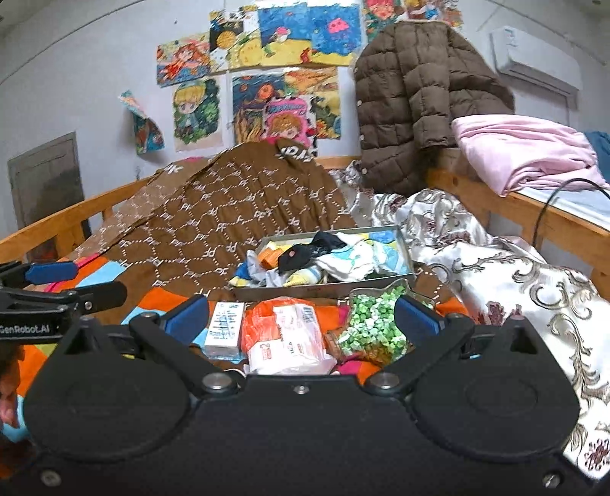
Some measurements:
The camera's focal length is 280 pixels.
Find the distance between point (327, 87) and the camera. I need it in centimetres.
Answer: 126.1
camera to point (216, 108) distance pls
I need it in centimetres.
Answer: 125.7
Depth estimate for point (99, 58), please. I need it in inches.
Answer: 42.2
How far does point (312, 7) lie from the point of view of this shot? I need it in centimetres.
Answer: 110.4
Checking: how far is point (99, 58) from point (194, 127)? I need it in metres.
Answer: 0.888
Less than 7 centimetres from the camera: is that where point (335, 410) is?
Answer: Yes
